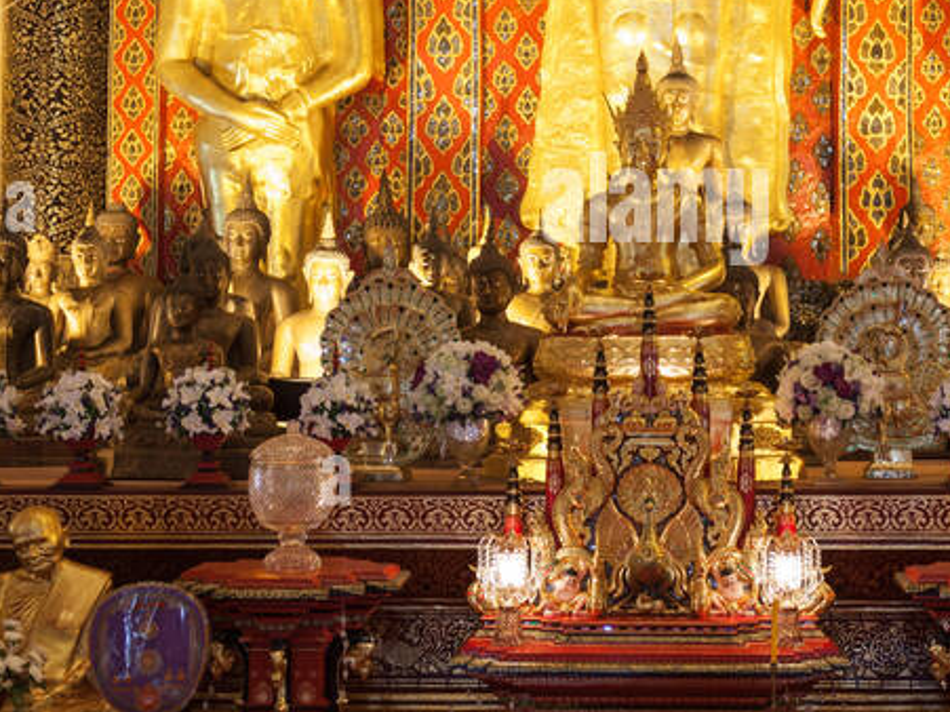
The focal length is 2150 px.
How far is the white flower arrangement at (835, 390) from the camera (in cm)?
742.6
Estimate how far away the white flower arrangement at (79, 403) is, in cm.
714.8
